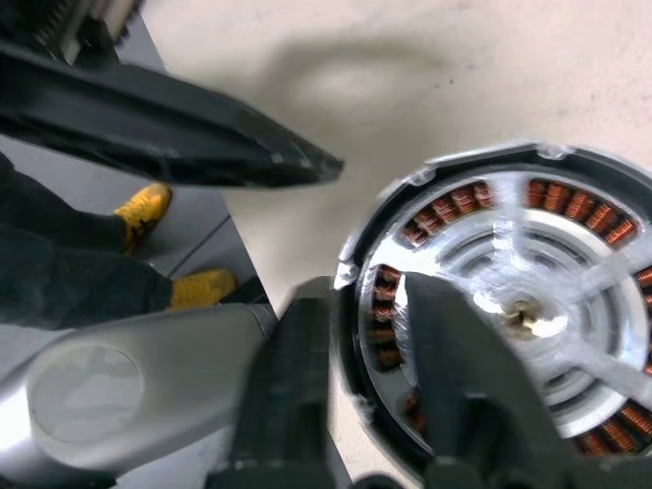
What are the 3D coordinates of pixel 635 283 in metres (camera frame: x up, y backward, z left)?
(-0.009, -0.088, -0.069)

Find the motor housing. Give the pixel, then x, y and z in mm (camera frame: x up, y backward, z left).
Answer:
(499,307), at (-14, -91, -40)

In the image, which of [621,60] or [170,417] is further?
[170,417]

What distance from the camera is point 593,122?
132 mm

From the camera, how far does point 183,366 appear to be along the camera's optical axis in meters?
0.247

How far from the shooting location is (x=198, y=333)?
0.269m

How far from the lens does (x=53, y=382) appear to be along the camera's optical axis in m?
0.211

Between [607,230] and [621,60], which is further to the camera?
[621,60]

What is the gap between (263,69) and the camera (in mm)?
170

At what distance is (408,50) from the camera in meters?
0.154

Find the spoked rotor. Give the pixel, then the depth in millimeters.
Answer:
(571, 326), 86 millimeters

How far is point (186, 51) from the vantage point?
0.602ft

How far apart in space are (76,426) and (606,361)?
23.4cm

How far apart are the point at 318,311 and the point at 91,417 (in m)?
0.192

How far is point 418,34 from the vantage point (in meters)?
0.155

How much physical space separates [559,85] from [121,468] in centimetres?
27.5

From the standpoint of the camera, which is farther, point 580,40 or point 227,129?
point 580,40

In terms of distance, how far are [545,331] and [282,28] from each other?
15.6 cm

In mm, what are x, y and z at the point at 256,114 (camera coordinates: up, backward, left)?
(28, -86, 14)
